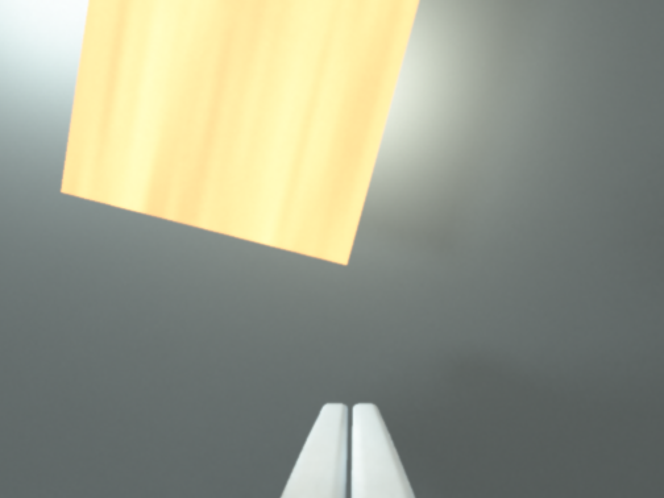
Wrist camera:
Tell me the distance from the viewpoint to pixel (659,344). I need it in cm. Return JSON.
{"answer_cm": 16.3}
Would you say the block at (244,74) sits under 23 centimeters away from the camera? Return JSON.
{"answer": true}
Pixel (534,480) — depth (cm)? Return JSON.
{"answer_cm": 17.6}
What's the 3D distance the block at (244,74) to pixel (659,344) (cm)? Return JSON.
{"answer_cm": 13.6}
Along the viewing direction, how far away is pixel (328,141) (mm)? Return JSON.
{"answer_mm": 102}
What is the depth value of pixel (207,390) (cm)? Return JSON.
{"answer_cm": 17.3}
